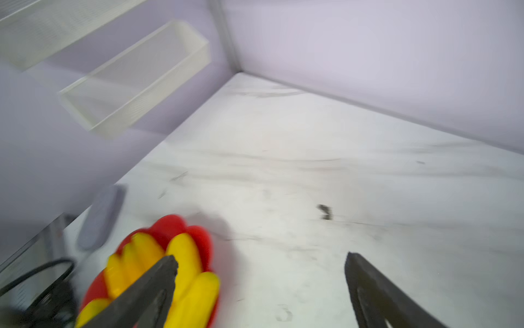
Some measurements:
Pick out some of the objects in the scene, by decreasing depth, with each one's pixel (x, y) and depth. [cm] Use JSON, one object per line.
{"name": "white wall shelf", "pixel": [108, 100], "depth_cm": 48.4}
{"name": "gray plastic object", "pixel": [98, 225], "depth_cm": 43.8}
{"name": "red plate", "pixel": [168, 227], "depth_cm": 37.0}
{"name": "yellow banana", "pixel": [148, 251], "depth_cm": 33.6}
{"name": "yellow banana", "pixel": [134, 268], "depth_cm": 32.9}
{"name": "yellow banana", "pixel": [117, 281], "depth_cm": 32.4}
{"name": "yellow banana", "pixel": [184, 249], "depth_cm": 31.6}
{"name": "yellow banana", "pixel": [194, 310], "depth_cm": 23.9}

